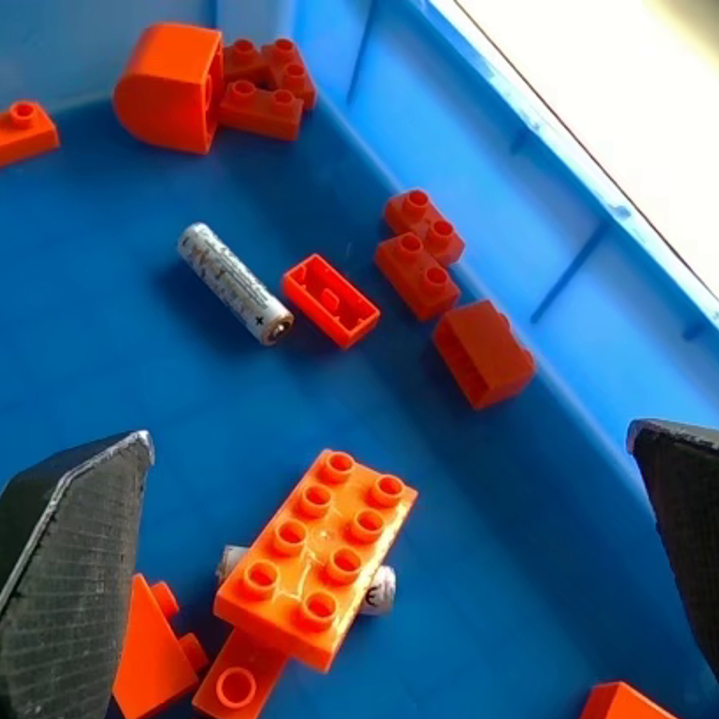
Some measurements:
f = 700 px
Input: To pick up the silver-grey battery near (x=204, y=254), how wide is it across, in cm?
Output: 1.3
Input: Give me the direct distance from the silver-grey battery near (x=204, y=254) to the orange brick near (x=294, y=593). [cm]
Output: 10.9
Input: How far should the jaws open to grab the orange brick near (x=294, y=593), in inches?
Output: 1.1
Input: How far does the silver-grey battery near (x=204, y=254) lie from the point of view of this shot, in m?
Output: 0.211
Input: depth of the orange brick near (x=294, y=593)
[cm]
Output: 15.6
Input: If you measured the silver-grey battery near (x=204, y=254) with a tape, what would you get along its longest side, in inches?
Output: 1.7
